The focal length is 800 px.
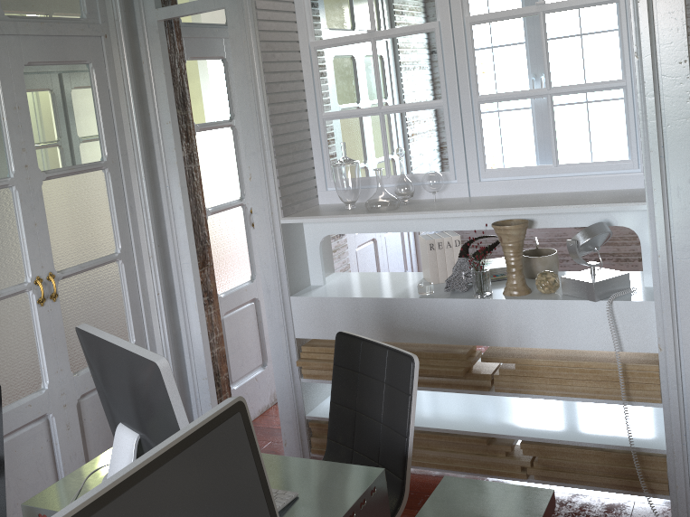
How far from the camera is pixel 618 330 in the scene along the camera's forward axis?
2.93 m

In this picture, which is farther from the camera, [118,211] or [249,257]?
[249,257]

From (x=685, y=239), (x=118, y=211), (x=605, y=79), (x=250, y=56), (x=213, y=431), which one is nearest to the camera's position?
(x=213, y=431)

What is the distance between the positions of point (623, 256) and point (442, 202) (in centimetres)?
372

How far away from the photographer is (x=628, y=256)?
21.4ft

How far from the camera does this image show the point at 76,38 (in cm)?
330

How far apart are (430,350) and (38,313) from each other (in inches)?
61.8

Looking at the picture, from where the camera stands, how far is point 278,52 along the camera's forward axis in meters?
3.44

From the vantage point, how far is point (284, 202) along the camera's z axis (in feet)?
11.4

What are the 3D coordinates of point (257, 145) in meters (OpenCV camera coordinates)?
(-0.38, -0.49, 3.40)

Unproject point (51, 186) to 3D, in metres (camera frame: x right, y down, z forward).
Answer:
(-1.19, -0.29, 3.21)

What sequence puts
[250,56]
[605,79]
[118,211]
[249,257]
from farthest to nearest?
[249,257], [118,211], [250,56], [605,79]

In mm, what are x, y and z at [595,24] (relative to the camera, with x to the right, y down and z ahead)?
(965, -899, 3038)

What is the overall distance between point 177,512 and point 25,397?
7.10ft

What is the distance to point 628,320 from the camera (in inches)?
114

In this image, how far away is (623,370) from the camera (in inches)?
116

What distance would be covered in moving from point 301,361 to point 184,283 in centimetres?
70

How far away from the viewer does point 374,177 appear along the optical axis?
3586 millimetres

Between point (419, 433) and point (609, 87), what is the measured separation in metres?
1.59

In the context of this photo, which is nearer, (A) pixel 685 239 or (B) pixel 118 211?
(A) pixel 685 239

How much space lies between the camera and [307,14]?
11.7 ft

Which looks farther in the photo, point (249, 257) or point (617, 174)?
point (249, 257)

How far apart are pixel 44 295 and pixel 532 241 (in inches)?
182
